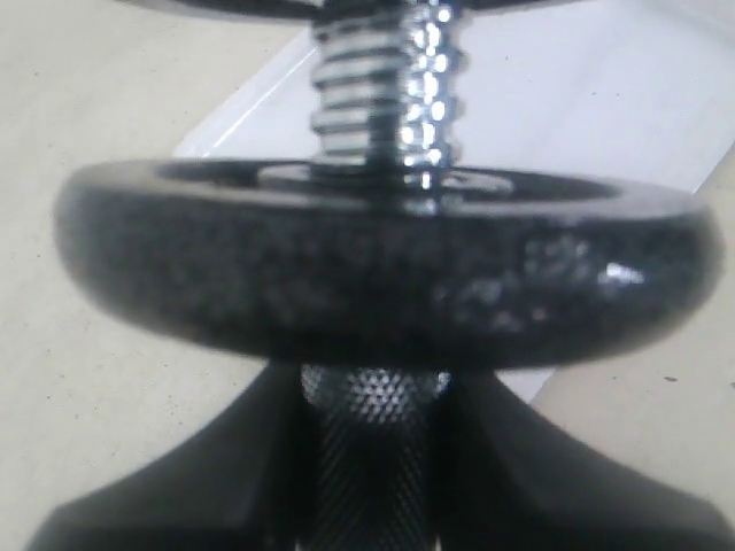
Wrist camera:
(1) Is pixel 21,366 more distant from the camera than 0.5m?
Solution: No.
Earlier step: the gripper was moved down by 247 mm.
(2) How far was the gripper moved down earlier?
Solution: 247 mm
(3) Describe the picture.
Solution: A close-up shows a shiny threaded metal rod passing through a thick black ring, with a textured metal section below and a flat white object on a pale surface behind.
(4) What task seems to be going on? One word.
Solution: Grasping
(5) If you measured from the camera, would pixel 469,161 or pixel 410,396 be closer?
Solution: pixel 410,396
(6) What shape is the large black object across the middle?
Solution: Round, like a thick ring
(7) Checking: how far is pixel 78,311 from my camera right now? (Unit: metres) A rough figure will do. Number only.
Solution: 0.28
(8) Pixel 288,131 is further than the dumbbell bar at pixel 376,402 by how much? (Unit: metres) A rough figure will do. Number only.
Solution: 0.21
